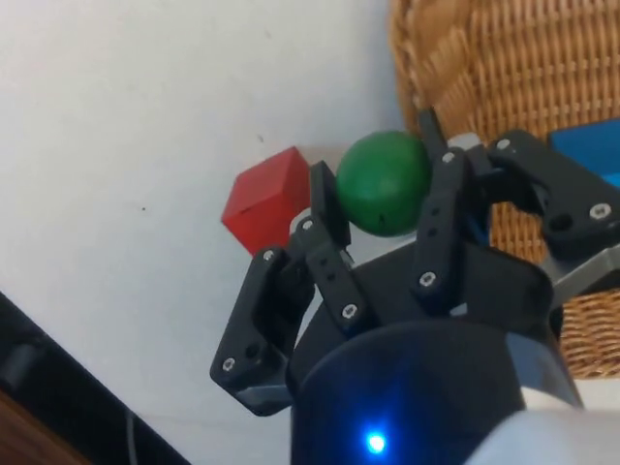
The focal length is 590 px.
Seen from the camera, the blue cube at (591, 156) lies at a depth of 30.5 cm.
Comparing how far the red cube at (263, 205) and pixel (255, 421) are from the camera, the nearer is the red cube at (263, 205).
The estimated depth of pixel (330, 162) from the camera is 38.6 cm.
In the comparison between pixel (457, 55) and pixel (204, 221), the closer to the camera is pixel (457, 55).
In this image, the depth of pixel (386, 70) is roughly 34.0 cm.
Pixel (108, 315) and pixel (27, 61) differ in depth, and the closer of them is pixel (27, 61).
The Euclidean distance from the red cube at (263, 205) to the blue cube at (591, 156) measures 18.0 cm.
